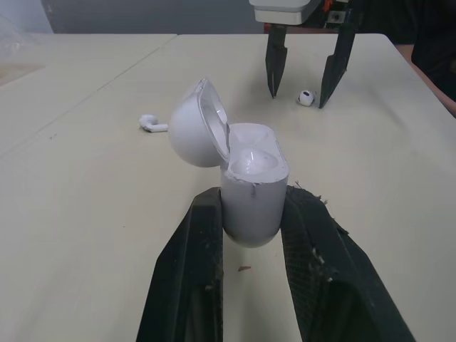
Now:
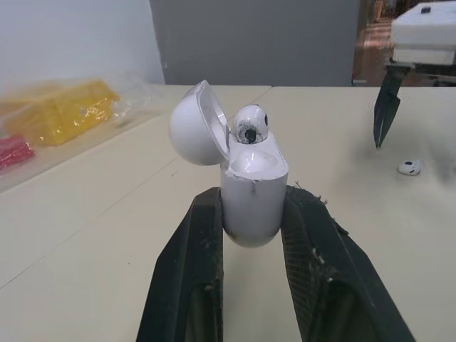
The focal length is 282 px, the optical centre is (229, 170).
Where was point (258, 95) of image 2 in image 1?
[162, 42]
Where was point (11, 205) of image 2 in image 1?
out of view
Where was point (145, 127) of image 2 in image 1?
[22, 83]
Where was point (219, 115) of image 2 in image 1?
moved
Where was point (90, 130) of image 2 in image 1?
out of view
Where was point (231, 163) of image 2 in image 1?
moved
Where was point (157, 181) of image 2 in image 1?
[34, 144]
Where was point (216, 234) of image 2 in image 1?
on the gripper
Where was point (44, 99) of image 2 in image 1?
out of view
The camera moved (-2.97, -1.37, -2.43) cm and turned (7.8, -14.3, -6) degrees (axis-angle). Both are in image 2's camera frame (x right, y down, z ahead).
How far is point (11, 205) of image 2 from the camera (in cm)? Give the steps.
Match in image 1: out of view, so can't triangulate
Depth by eye: about 32.6 cm
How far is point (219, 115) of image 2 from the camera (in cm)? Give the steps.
Match in image 1: it moved, so can't triangulate
Depth by eye: about 8.4 cm
